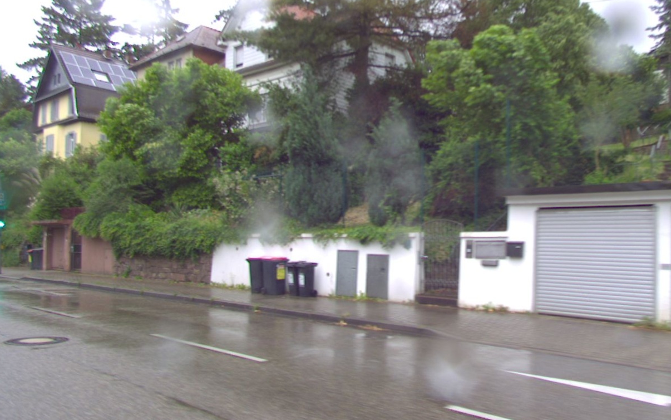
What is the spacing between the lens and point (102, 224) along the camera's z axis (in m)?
24.4

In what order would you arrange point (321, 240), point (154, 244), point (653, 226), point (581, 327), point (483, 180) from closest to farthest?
point (653, 226) < point (581, 327) < point (321, 240) < point (483, 180) < point (154, 244)

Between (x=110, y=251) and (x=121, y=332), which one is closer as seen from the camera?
(x=121, y=332)

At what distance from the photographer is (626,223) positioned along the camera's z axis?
31.7ft

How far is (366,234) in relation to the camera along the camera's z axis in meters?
14.2

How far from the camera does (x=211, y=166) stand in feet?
87.4

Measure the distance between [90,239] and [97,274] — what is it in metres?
1.53

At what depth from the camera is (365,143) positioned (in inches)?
901

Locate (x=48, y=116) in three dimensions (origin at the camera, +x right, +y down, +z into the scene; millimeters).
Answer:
(-25810, -8159, 54468)

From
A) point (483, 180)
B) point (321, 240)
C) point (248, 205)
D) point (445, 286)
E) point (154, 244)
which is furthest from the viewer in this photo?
point (154, 244)

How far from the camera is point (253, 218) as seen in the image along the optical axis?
1842 cm

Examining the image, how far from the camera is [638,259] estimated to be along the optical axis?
31.2ft

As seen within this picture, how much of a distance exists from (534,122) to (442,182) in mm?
3430

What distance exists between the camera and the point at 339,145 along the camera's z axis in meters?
16.5

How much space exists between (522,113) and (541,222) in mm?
3868

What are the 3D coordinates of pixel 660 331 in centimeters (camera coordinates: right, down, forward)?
(567, 206, 901)

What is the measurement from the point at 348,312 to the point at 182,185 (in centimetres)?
1675

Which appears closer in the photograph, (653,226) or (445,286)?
(653,226)

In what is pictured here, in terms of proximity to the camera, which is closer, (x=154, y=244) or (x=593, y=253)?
(x=593, y=253)

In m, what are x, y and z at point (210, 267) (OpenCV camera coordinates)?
(-4.14, 1.89, 19.30)

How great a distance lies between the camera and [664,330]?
892 centimetres

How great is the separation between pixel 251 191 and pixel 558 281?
11000mm

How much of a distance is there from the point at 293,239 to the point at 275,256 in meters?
0.98
